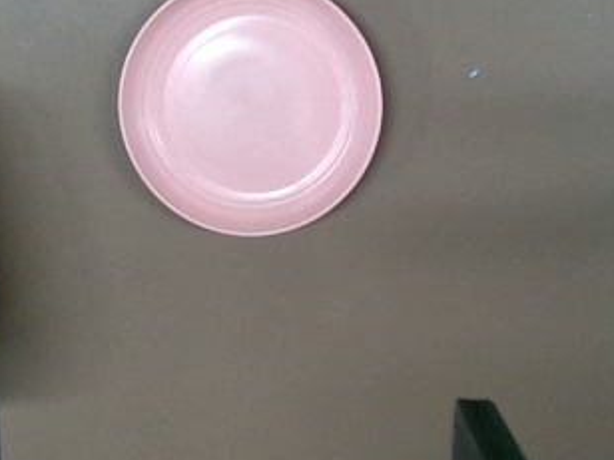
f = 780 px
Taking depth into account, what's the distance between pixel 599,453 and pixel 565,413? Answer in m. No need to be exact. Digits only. 0.05
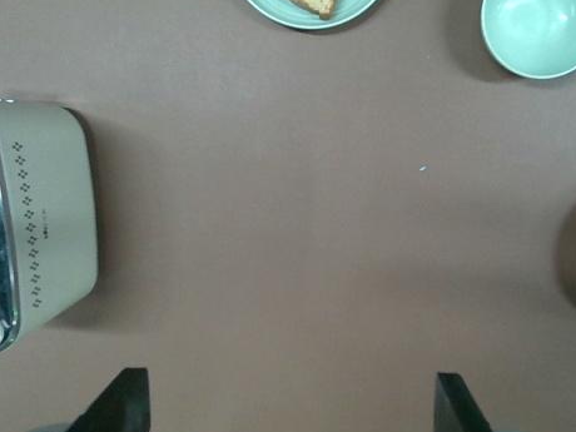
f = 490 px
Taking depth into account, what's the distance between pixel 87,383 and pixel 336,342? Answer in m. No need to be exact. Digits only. 0.35
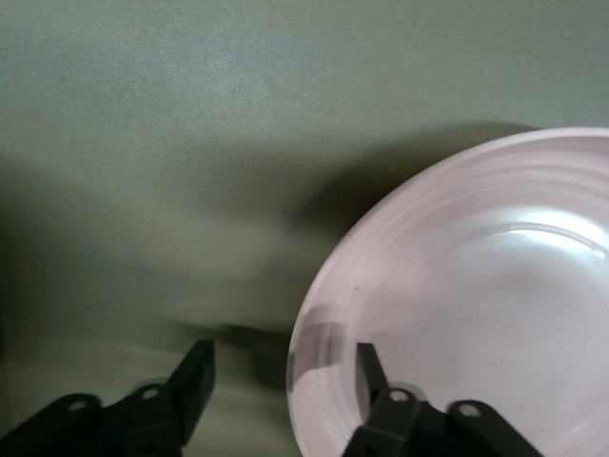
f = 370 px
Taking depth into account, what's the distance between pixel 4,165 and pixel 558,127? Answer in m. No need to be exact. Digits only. 0.22
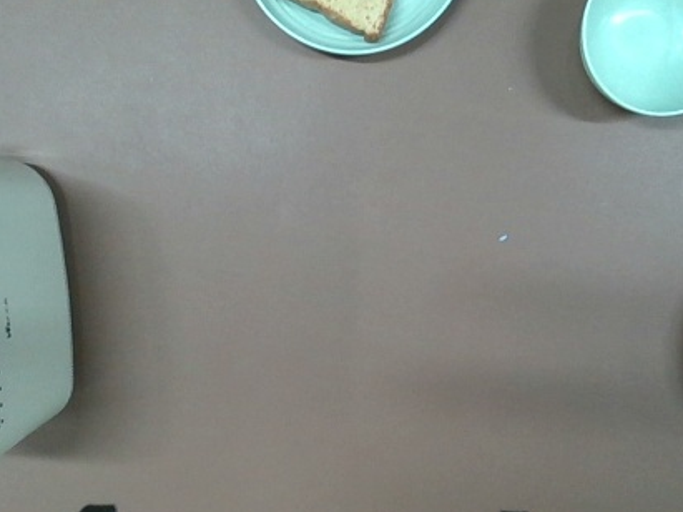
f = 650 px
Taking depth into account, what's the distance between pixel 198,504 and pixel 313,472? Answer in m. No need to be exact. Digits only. 0.12
